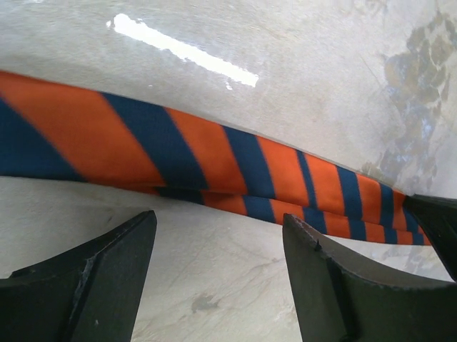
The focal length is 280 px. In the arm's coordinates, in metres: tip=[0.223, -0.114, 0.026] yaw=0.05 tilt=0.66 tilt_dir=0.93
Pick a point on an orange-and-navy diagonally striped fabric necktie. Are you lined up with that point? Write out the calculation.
Orange-and-navy diagonally striped fabric necktie: pixel (64, 132)
Going straight down, the gripper lands at: (204, 205)
Error right in the picture ≈ -0.063 m
Error up in the picture ≈ 0.050 m
Picture right, in the arm's axes = (cos(yaw), sin(yaw)) = (cos(0.05), sin(0.05)) = (0.999, 0.050)
Picture up, in the arm's axes = (-sin(yaw), cos(yaw)) = (-0.050, 0.999)
Move = error right × picture right + error up × picture up = -0.063 × (0.999, 0.050) + 0.050 × (-0.050, 0.999) = (-0.065, 0.047) m
Target = tip + move = (0.223, -0.114) + (-0.065, 0.047) = (0.158, -0.067) m
Length of the move = √((-0.065)² + 0.047²) = 0.080 m
Lined up (within 0.02 m)? 0.080 ≥ 0.02, so no
